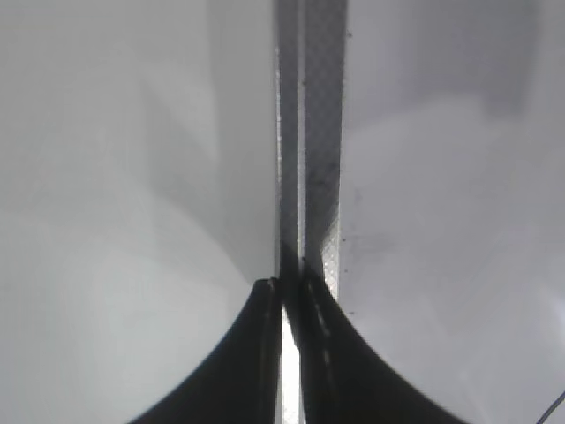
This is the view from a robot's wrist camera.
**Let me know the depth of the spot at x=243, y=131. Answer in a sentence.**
The estimated depth of the spot at x=243, y=131 from the camera is 107 millimeters.

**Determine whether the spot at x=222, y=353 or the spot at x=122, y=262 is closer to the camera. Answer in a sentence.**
Of the spot at x=122, y=262 and the spot at x=222, y=353, the one nearer the lens is the spot at x=222, y=353.

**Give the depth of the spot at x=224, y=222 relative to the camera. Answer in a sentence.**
The spot at x=224, y=222 has a depth from the camera of 115 millimeters.

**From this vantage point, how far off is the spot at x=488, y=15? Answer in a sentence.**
Relative to the camera, the spot at x=488, y=15 sits at a depth of 98 millimeters.

